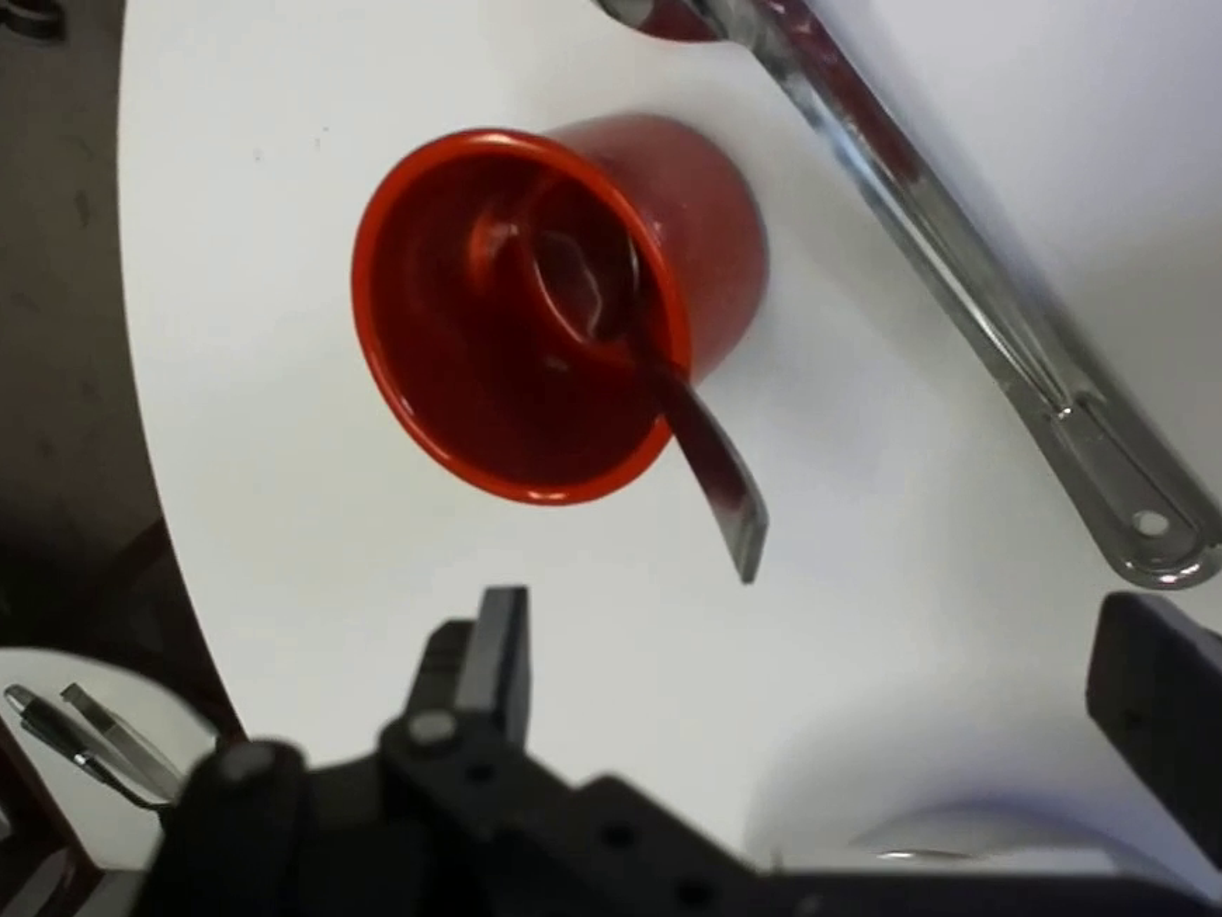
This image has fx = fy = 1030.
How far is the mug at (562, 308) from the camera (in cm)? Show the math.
Physical size: about 8.8 cm
Edge pixels: (544, 134), (582, 502)
Size in the image = sqrt((582 - 544)^2 + (502 - 134)^2) = 370 px
Distance = focal length * physical size / size in the image = 1030 * 8.8 / 370 = 24.5 cm
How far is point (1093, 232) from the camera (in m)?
0.254
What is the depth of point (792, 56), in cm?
25.1
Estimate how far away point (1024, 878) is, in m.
0.097
